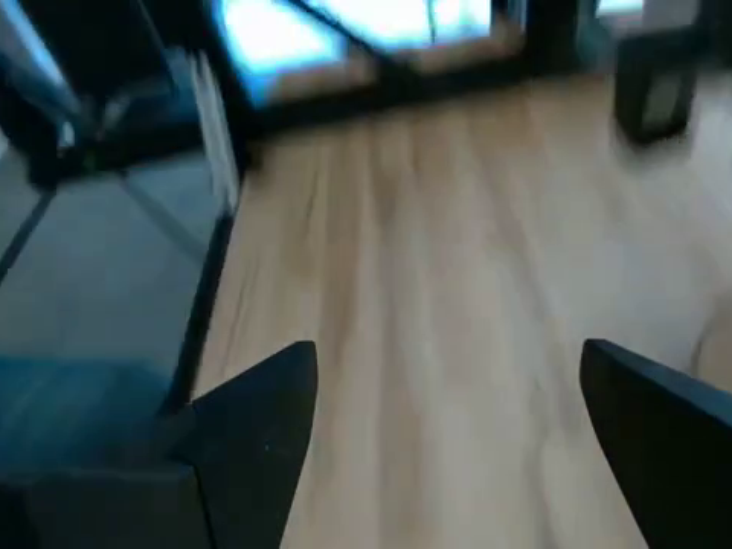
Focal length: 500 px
(1) The surface at 52,180 vs the surface at 304,378: is the first one nearer the camera? Answer yes or no.
Solution: no
(2) Estimate the distance between the camera and the surface at 542,139. In inches, please.
Solution: 19 inches
(3) Of the surface at 536,491 and the surface at 189,333, which lies nearer to the camera?
Solution: the surface at 536,491
(4) Give me the depth of the surface at 683,130. In inches, please.
Solution: 8 inches
(5) I want to know how far the surface at 410,319 is from the camera. In inches, please.
Solution: 15 inches
